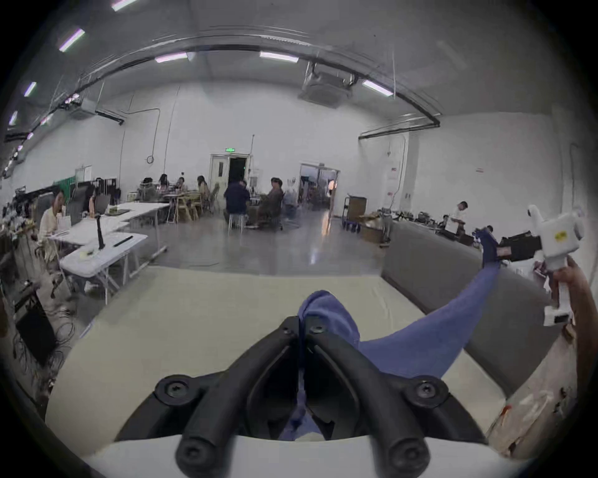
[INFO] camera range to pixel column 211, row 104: 499 centimeters.
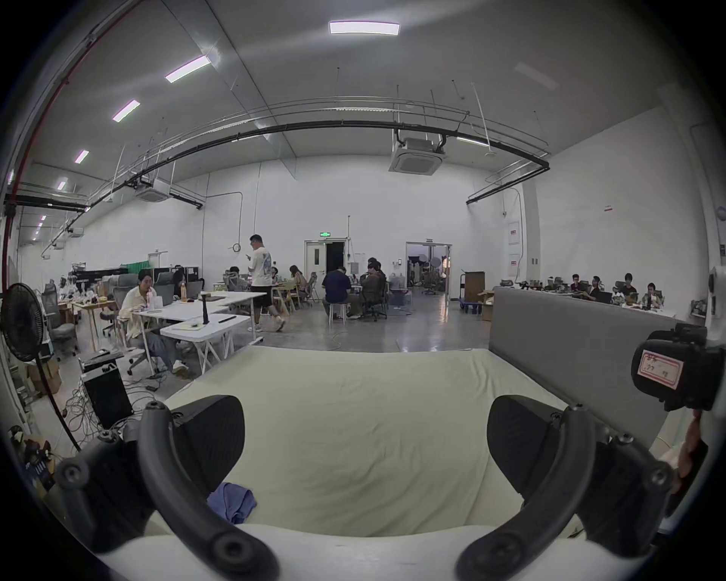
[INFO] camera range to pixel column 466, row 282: 543 centimeters.
